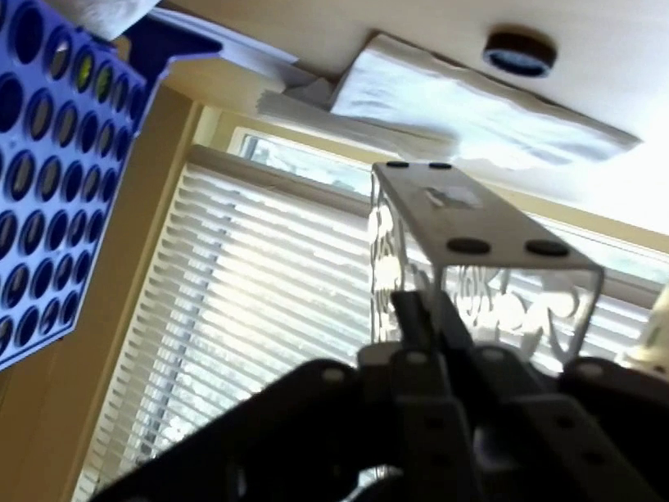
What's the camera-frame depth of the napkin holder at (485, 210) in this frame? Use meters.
approx. 0.183 m

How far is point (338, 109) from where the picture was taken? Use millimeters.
approx. 435 mm

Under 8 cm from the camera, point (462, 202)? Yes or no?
no

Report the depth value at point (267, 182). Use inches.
approx. 32.8 in

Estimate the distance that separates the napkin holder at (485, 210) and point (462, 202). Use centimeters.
approx. 0.9 cm

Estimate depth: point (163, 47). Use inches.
approx. 17.2 in

